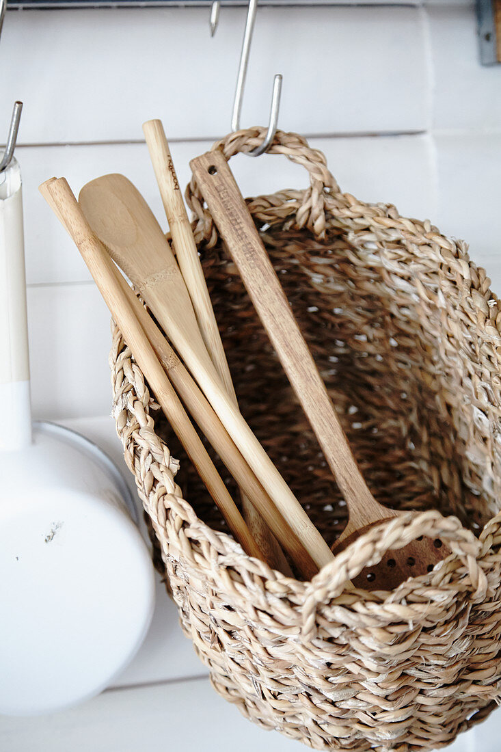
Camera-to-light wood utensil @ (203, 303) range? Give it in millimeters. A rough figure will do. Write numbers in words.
four hundred seventy-seven millimetres

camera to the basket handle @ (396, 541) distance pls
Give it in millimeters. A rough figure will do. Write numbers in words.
three hundred sixty-three millimetres

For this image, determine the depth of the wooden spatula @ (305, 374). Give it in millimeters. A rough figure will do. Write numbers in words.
four hundred seventy-five millimetres

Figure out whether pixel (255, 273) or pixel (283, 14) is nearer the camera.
pixel (255, 273)

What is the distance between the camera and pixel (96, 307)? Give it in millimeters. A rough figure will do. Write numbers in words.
five hundred fifty-four millimetres

